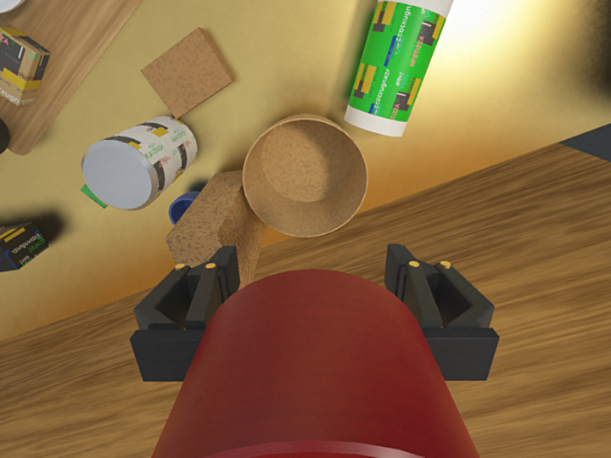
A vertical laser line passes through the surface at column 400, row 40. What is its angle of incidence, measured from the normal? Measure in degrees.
15 deg
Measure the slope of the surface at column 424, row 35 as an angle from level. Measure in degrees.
19 deg
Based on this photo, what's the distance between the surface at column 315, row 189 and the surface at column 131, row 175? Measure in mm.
209 mm
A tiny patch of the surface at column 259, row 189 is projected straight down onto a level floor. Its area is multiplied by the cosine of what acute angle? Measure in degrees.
83 deg
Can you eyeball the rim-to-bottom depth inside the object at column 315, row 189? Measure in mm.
75 mm
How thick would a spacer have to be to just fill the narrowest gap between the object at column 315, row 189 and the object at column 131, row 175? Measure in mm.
69 mm
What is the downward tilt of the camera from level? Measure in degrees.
61 deg
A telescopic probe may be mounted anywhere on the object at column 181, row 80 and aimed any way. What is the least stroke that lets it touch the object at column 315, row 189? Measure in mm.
60 mm
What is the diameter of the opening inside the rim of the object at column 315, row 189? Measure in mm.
125 mm
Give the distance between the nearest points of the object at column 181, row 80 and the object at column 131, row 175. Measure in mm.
4 mm
